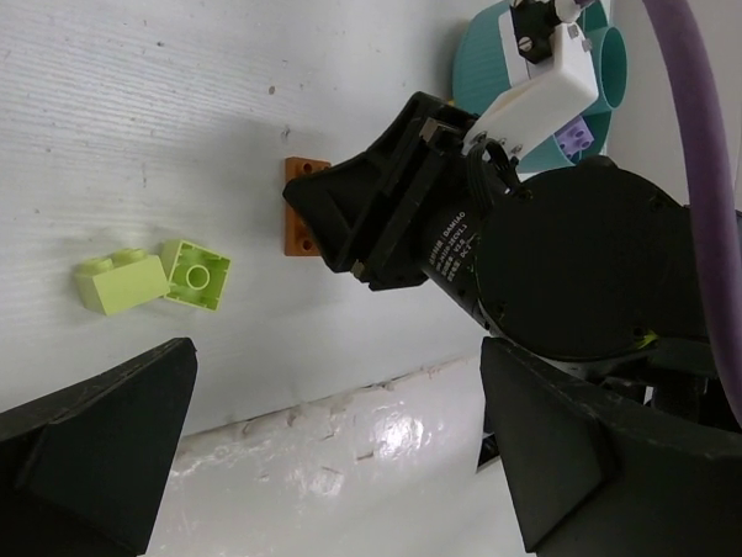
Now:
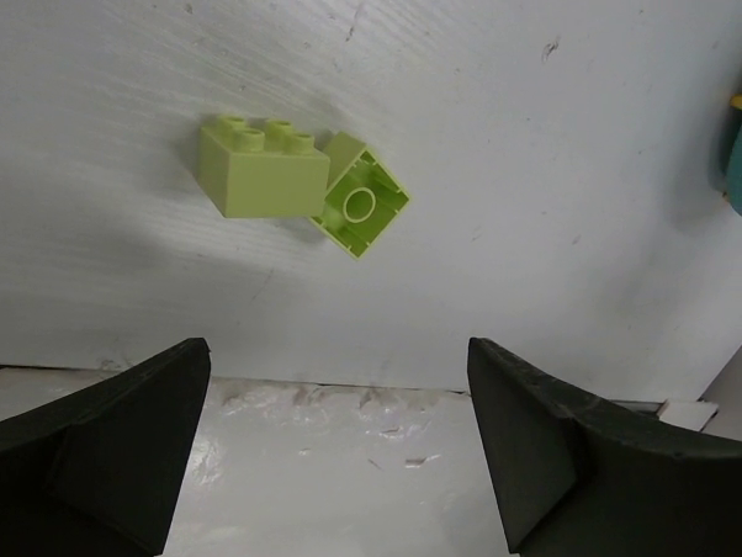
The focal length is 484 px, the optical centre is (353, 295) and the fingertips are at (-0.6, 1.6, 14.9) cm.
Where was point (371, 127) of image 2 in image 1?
[188, 229]
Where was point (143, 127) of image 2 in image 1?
[36, 289]
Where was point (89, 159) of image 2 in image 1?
[9, 322]
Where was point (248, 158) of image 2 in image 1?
[105, 275]
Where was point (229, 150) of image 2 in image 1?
[92, 276]
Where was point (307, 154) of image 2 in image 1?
[143, 258]
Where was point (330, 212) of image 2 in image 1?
[184, 290]
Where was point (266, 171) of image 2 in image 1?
[120, 279]
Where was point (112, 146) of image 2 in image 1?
[21, 308]
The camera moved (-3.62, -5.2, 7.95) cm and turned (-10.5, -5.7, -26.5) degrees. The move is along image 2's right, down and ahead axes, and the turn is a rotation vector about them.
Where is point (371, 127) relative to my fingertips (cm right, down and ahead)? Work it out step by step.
In image 1: (188, 229)
Lens distortion: small
Without the rotation = (188, 229) rotated by (10.5, 5.7, 26.5) degrees = (299, 82)
Shift in x = 299 - 371 = -72 px
Pixels from centre = 299 - 353 = -54 px
Depth = (focal length * move right - pixels from centre * move ahead) / shift = (484 * (-3.62) - (-54) * 7.95) / (-72) = (-1752.08 - (-429.3)) / (-72) = -1322.78 / (-72) = 18.4 cm
Right of the camera = (x - centre x) * depth / focal length = (371 - 353) * 18.4 / 484 = 0.7 cm
Down from the camera = (y - centre y) * depth / focal length = (127 - 295) * 18.4 / 484 = -6.4 cm
Offset = (right, down, depth) - fingertips = (0.7, -6.4, 18.4) - (-0.6, 1.6, 14.9) = (1.3, -8.0, 3.5) cm
Would closing now pinch that exact spot? no
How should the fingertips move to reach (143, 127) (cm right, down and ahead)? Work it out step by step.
In image 1: (36, 289)
Lens distortion: small
Without the rotation = (36, 289) rotated by (10.5, 5.7, 26.5) degrees = (142, 75)
Shift in y = 75 - 127 = -52 px
Pixels from centre = 75 - 295 = -220 px
Depth = (focal length * move down - pixels from centre * move ahead) / shift = (484 * (-5.2) - (-220) * 7.95) / (-52) = (-2516.8 - (-1749)) / (-52) = -767.8 / (-52) = 14.8 cm
Right of the camera = (x - centre x) * depth / focal length = (143 - 353) * 14.8 / 484 = -6.4 cm
Down from the camera = (y - centre y) * depth / focal length = (127 - 295) * 14.8 / 484 = -5.1 cm
Offset = (right, down, depth) - fingertips = (-6.4, -5.1, 14.8) - (-0.6, 1.6, 14.9) = (-5.8, -6.7, -0.1) cm
Would closing now pinch that exact spot? no
